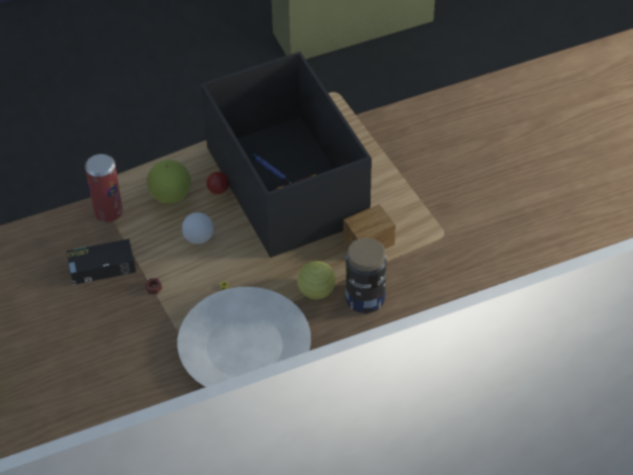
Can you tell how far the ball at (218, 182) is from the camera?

8.9 ft.

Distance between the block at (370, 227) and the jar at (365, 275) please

0.5 ft.

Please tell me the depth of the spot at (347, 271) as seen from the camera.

8.2 ft.

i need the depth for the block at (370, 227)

8.6 ft.

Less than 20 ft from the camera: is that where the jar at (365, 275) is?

Yes.

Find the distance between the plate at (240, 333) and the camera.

8.3 ft.

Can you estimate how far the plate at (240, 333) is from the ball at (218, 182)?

1.1 ft.

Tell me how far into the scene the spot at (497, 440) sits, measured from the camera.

8.4 ft.

